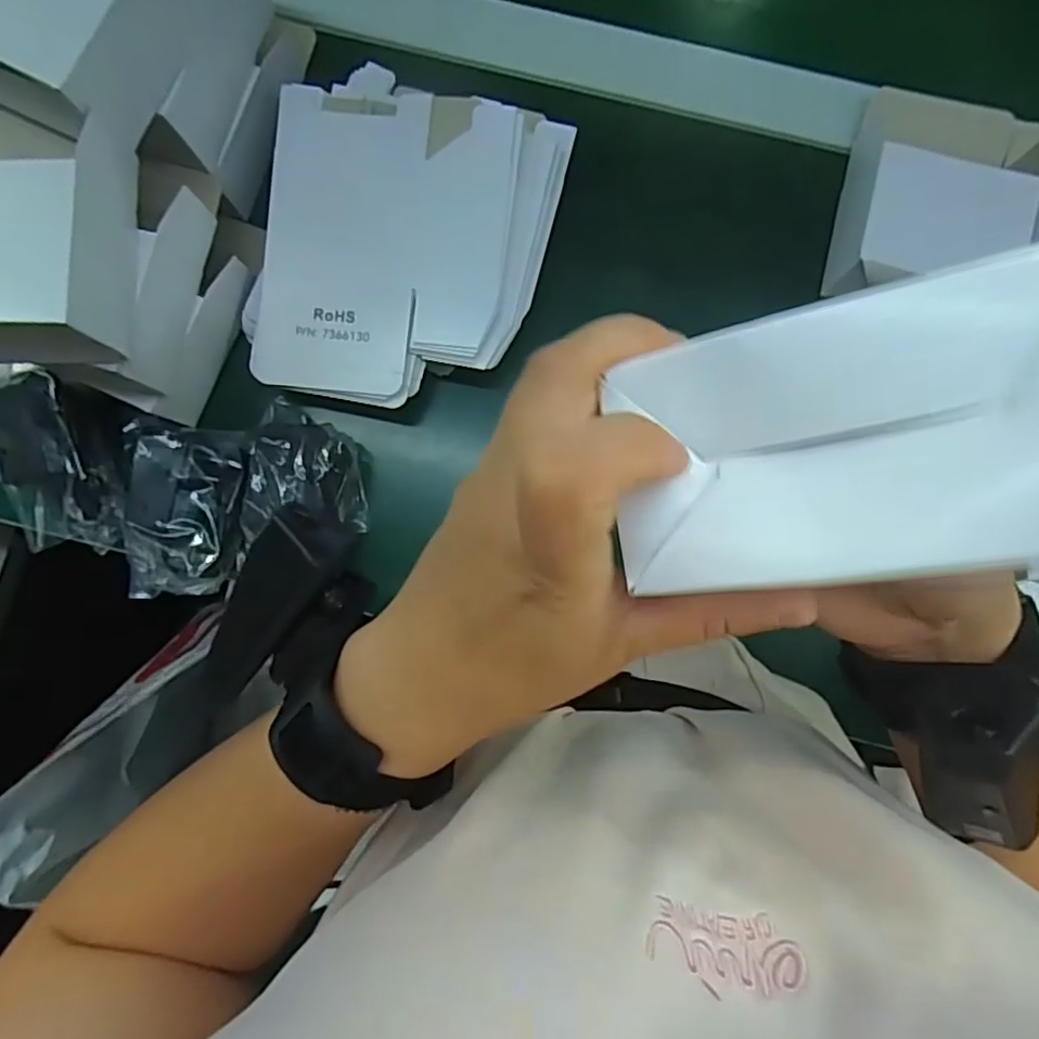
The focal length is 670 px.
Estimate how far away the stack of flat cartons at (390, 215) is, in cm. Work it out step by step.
Endpoints: (381, 66), (312, 395)
Real size ~ 22.2 cm
Size in pixels = sqrt((381 - 312)**2 + (395 - 66)**2) = 336 px
Depth = focal length * real size / size in pixels = 670 * 22.2 / 336 = 44.3 cm
